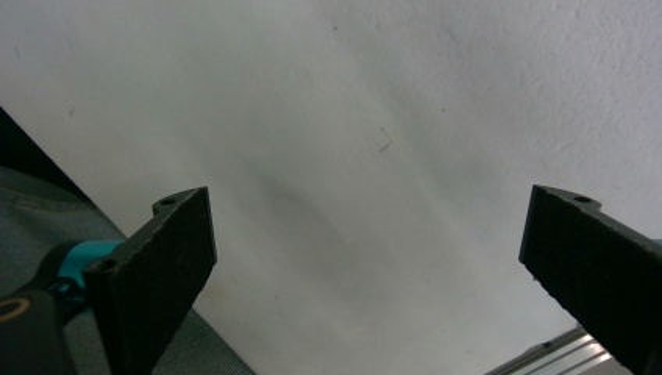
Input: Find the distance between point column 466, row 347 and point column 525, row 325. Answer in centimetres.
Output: Estimated: 2.5 cm.
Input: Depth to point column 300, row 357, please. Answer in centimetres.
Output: I'd estimate 14.0 cm.
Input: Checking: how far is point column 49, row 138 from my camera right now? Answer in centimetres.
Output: 11.6 cm or so.
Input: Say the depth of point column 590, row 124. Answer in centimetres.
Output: The depth is 11.5 cm.
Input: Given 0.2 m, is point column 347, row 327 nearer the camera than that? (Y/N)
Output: Y
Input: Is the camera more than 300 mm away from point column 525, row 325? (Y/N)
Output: N
